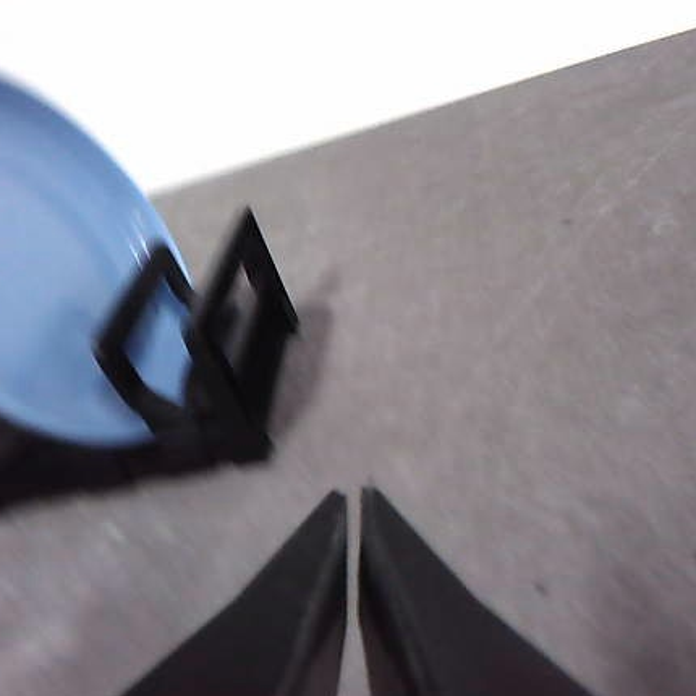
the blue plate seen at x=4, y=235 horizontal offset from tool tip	Left: 6.7in.
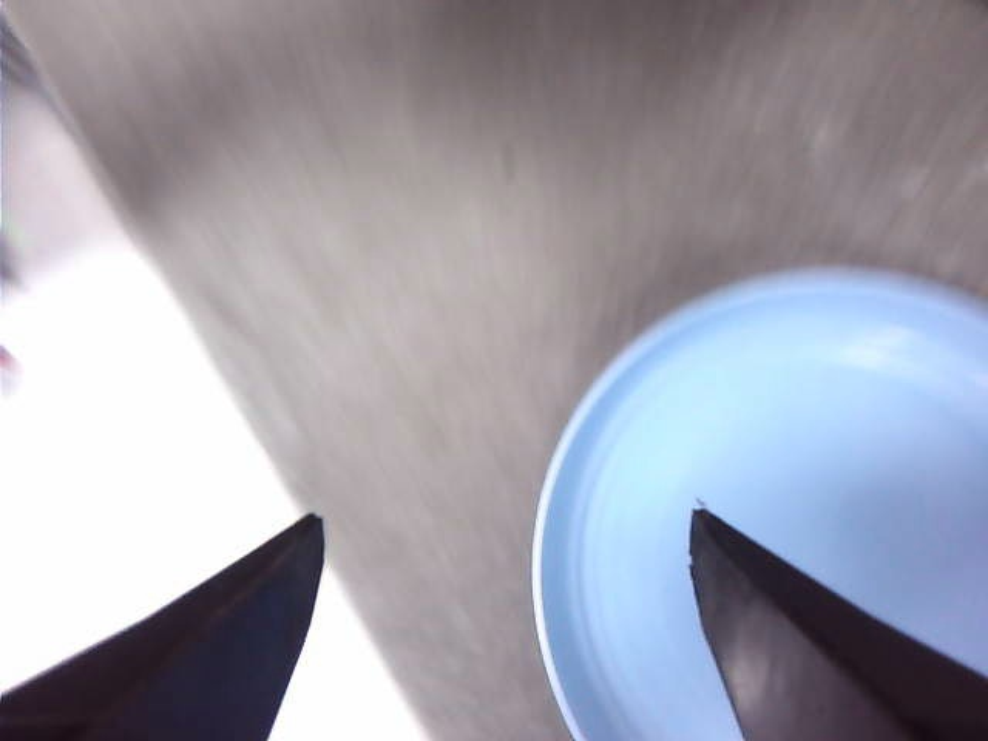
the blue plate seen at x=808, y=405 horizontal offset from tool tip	Right: 4.2in.
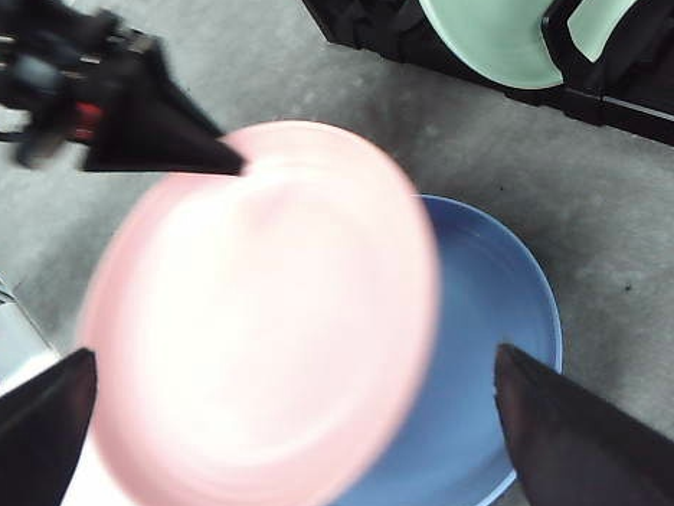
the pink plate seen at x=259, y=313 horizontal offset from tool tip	Left: 0.7in.
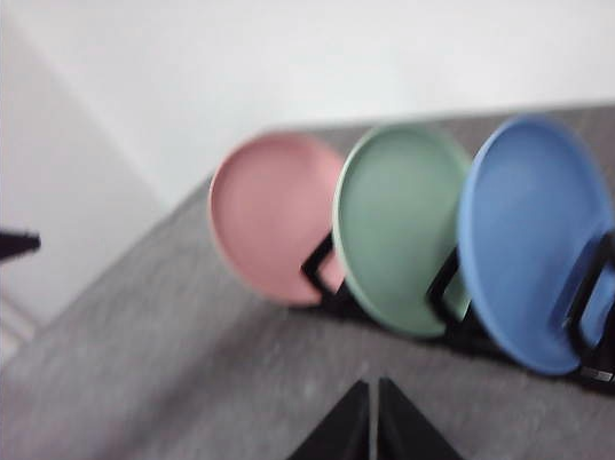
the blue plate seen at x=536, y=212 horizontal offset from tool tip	Right: 5.3in.
